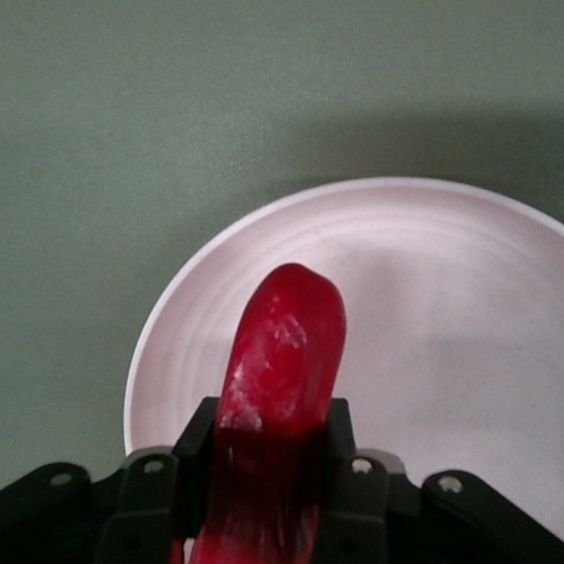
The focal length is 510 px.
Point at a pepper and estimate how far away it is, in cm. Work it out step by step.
Pixel: (277, 381)
Edge pixels: (218, 409), (326, 427)
Size in pixels = √((326 - 218)² + (427 - 409)²) = 109 px
Actual size ≈ 2.8 cm
Distance from the camera = focal length · actual size / size in pixels = 510 · 2.8 / 109 = 13.1 cm
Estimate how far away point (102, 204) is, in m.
0.208
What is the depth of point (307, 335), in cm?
13.1
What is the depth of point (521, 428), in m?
0.191
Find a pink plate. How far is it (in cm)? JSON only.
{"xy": [511, 368], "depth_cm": 18.7}
